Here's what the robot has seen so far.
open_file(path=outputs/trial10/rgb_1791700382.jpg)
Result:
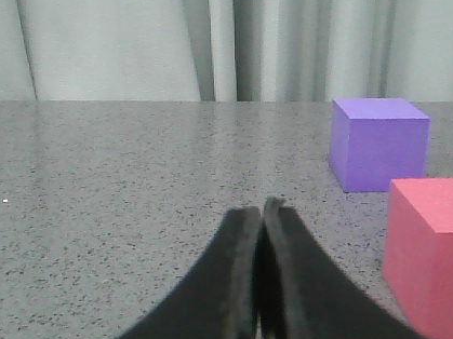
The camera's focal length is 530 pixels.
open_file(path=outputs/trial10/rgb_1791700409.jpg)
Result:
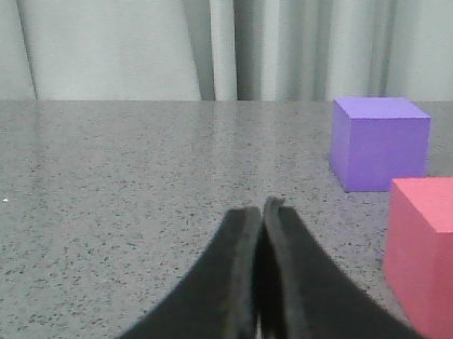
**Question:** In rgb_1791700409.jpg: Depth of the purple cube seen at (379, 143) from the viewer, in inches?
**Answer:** 15.6

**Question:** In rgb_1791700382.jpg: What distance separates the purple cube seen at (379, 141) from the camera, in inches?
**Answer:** 15.7

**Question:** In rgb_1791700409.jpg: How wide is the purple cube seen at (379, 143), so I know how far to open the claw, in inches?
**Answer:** 3.1

